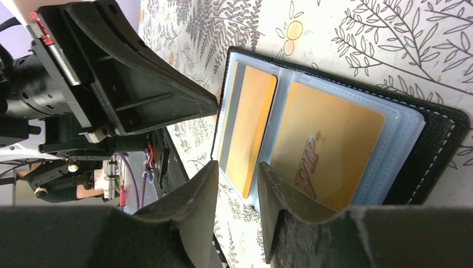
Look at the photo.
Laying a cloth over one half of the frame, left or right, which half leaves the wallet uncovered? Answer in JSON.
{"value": "left"}
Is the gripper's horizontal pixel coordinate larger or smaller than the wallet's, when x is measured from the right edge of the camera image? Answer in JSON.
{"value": "larger"}
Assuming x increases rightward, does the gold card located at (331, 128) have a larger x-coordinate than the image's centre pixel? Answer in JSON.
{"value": "yes"}
